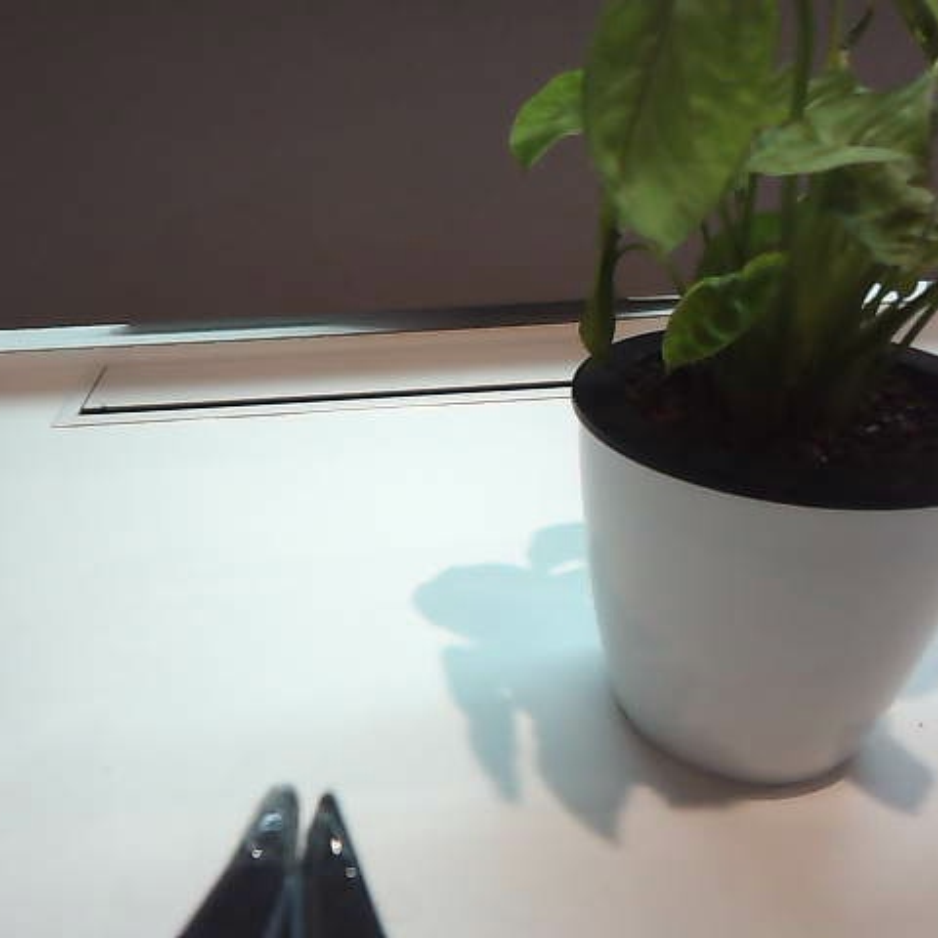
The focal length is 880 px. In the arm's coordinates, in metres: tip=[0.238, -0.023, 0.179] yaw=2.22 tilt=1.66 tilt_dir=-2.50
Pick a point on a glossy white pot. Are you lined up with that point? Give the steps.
Glossy white pot: at (768, 626)
Where the gripper would land if lowered straight down: below the picture
Gap right in the picture ≈ 0.113 m
Gap up in the picture ≈ 0.146 m
Picture right, in the arm's axes = (cos(yaw), sin(yaw)) = (cos(2.22), sin(2.22)) = (-0.605, 0.797)
Picture up, in the arm's axes = (-sin(yaw), cos(yaw)) = (-0.797, -0.605)
Move = gap right × picture right + gap up × picture up = 0.113 × (-0.605, 0.797) + 0.146 × (-0.797, -0.605) = (-0.185, 0.002) m
Target = tip + move = (0.238, -0.023) + (-0.185, 0.002) = (0.053, -0.021) m
Distance to move = √((-0.185)² + 0.002²) = 0.185 m
Lined up (within 0.02 m)? 0.185 ≥ 0.02, so no
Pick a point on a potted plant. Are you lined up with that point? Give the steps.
Potted plant: at (794, 468)
Where the gripper would land if lowered straight down: below the picture
Gap right in the picture ≈ 0.115 m
Gap up in the picture ≈ 0.148 m
Picture right, in the arm's axes = (cos(yaw), sin(yaw)) = (cos(2.22), sin(2.22)) = (-0.605, 0.797)
Picture up, in the arm's axes = (-sin(yaw), cos(yaw)) = (-0.797, -0.605)
Move = gap right × picture right + gap up × picture up = 0.115 × (-0.605, 0.797) + 0.148 × (-0.797, -0.605) = (-0.188, 0.002) m
Target = tip + move = (0.238, -0.023) + (-0.188, 0.002) = (0.050, -0.021) m
Distance to move = √((-0.188)² + 0.002²) = 0.188 m
Lined up (within 0.02 m)? 0.188 ≥ 0.02, so no
